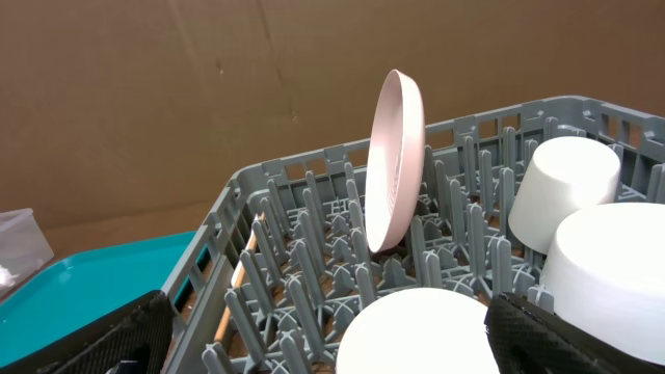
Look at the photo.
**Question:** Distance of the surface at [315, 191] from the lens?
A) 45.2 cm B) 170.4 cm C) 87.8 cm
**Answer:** A

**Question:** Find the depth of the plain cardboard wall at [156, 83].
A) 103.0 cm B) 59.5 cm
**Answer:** B

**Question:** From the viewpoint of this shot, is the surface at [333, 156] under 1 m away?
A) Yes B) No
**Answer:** A

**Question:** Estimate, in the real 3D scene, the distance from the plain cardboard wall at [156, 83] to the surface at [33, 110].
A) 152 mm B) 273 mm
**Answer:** B

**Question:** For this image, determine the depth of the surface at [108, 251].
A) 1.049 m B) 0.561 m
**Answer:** B

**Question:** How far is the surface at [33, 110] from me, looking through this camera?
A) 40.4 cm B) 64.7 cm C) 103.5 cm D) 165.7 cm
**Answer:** B

